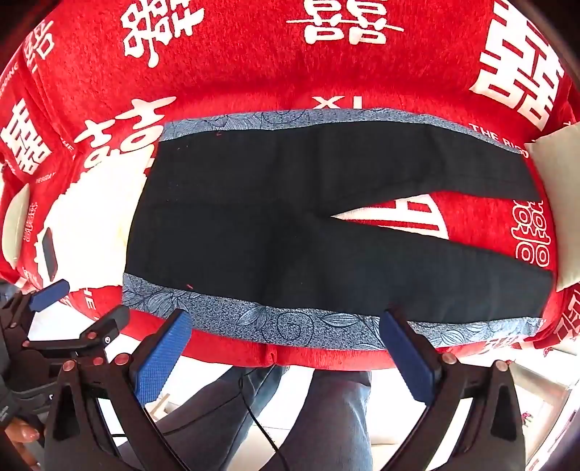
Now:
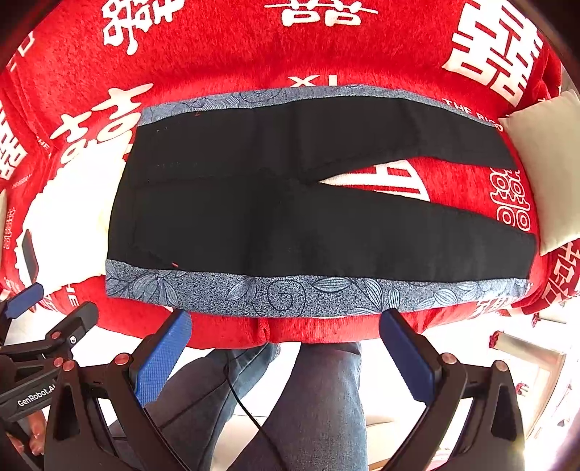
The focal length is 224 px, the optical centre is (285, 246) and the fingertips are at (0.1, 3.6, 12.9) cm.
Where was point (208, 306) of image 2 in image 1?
[219, 328]
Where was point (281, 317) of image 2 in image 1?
[289, 346]
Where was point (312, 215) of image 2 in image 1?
[326, 251]
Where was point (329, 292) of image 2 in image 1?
[336, 327]
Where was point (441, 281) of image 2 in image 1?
[450, 322]
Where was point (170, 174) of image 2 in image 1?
[189, 197]
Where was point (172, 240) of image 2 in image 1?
[188, 263]
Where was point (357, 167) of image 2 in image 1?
[377, 201]
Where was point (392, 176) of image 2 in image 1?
[412, 211]
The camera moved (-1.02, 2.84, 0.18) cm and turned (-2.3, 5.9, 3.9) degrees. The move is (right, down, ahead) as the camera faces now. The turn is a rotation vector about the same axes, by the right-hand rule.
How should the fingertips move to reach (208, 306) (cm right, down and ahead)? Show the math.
Match in image 1: (219, 328)
Lens distortion: too large to triangulate
Estimated depth ≈ 26.7 cm
Right of the camera ≈ -9.8 cm
Down from the camera ≈ 7.7 cm
From the fingertips = (right, down, depth) - fingertips = (-9.8, 7.7, 26.7) - (0.1, 3.6, 12.9) = (-9.9, 4.1, 13.8) cm
If I closed now, would that point be between the fingertips? no
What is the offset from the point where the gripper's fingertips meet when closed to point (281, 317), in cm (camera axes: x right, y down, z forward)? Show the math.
Match in image 1: (289, 346)
Lens distortion: too large to triangulate
Estimated depth ≈ 28.8 cm
Right of the camera ≈ -0.5 cm
Down from the camera ≈ 9.5 cm
From the fingertips = (right, down, depth) - fingertips = (-0.5, 9.5, 28.8) - (0.1, 3.6, 12.9) = (-0.6, 5.9, 15.9) cm
If I closed now, would that point be between the fingertips? no
